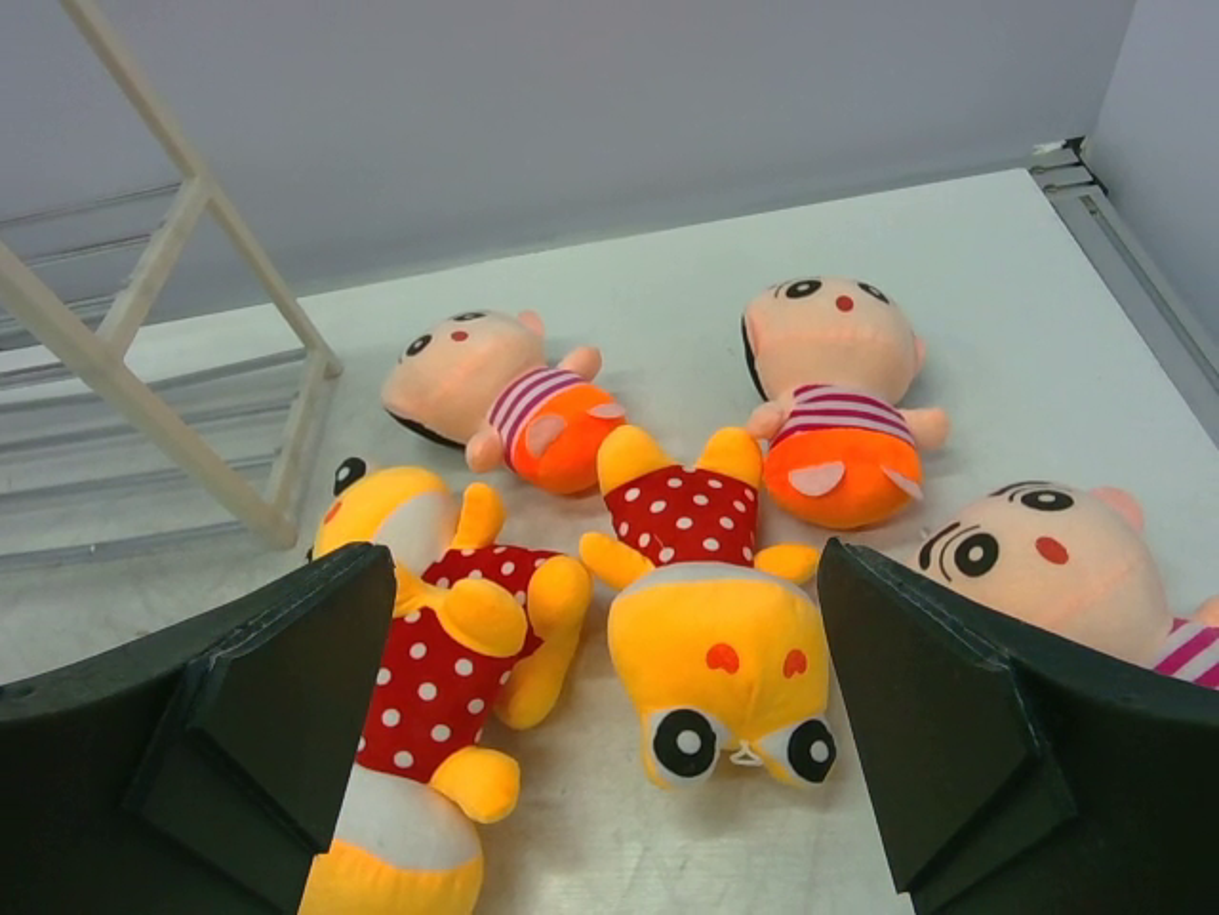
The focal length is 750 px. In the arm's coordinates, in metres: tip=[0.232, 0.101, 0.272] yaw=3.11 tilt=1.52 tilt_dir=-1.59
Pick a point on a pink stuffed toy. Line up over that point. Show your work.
Pink stuffed toy: at (1048, 553)
Where the gripper would land: (723, 829)
Gap right in the image ≈ 0.158 m
Gap up in the image ≈ 0.085 m
Image right, in the arm's axes = (cos(yaw), sin(yaw)) = (cos(3.11), sin(3.11)) = (-1.000, 0.032)
Image up, in the arm's axes = (-sin(yaw), cos(yaw)) = (-0.032, -1.000)
Move = gap right × image right + gap up × image up = 0.158 × (-1.000, 0.032) + 0.085 × (-0.032, -1.000) = (-0.161, -0.080) m
Goal = tip + move = (0.232, 0.101) + (-0.161, -0.080) = (0.071, 0.021) m
Distance to move = √((-0.161)² + (-0.080)²) = 0.180 m
Lined up before moving (within 0.02 m)? 0.180 ≥ 0.02, so no
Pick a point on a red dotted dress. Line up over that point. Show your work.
Red dotted dress: at (439, 687)
Where the gripper would land: (723, 829)
Gap right in the image ≈ -0.118 m
Gap up in the image ≈ 0.048 m
Image right, in the arm's axes = (cos(yaw), sin(yaw)) = (cos(3.11), sin(3.11)) = (-1.000, 0.032)
Image up, in the arm's axes = (-sin(yaw), cos(yaw)) = (-0.032, -1.000)
Move = gap right × image right + gap up × image up = -0.118 × (-1.000, 0.032) + 0.048 × (-0.032, -1.000) = (0.116, -0.052) m
Goal = tip + move = (0.232, 0.101) + (0.116, -0.052) = (0.348, 0.049) m
Distance to move = √(0.116² + (-0.052)²) = 0.127 m
Lined up before moving (within 0.02 m)? 0.127 ≥ 0.02, so no
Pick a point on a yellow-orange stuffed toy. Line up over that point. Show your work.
Yellow-orange stuffed toy: at (717, 637)
Where the gripper would land: (723, 829)
Gap right in the image ≈ 0.011 m
Gap up in the image ≈ 0.063 m
Image right, in the arm's axes = (cos(yaw), sin(yaw)) = (cos(3.11), sin(3.11)) = (-1.000, 0.032)
Image up, in the arm's axes = (-sin(yaw), cos(yaw)) = (-0.032, -1.000)
Move = gap right × image right + gap up × image up = 0.011 × (-1.000, 0.032) + 0.063 × (-0.032, -1.000) = (-0.013, -0.063) m
Goal = tip + move = (0.232, 0.101) + (-0.013, -0.063) = (0.219, 0.038) m
Distance to move = √((-0.013)² + (-0.063)²) = 0.064 m
Lined up before moving (within 0.02 m)? 0.064 ≥ 0.02, so no
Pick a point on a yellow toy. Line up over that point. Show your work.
Yellow toy: at (488, 614)
Where the gripper would land: (723, 829)
Gap right in the image ≈ -0.091 m
Gap up in the image ≈ 0.076 m
Image right, in the arm's axes = (cos(yaw), sin(yaw)) = (cos(3.11), sin(3.11)) = (-1.000, 0.032)
Image up, in the arm's axes = (-sin(yaw), cos(yaw)) = (-0.032, -1.000)
Move = gap right × image right + gap up × image up = -0.091 × (-1.000, 0.032) + 0.076 × (-0.032, -1.000) = (0.089, -0.079) m
Goal = tip + move = (0.232, 0.101) + (0.089, -0.079) = (0.321, 0.022) m
Distance to move = √(0.089² + (-0.079)²) = 0.119 m
Lined up before moving (within 0.02 m)? 0.119 ≥ 0.02, so no
